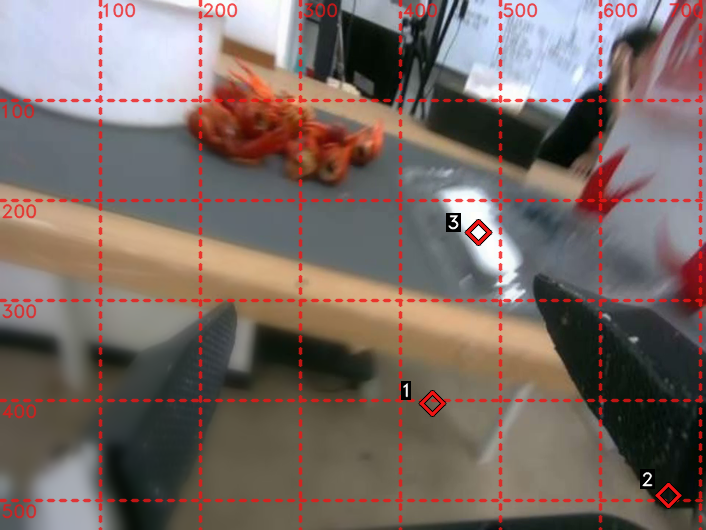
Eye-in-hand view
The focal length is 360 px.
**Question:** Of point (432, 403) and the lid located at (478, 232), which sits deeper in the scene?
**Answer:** point (432, 403)

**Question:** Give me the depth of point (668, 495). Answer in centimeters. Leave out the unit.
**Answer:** 7

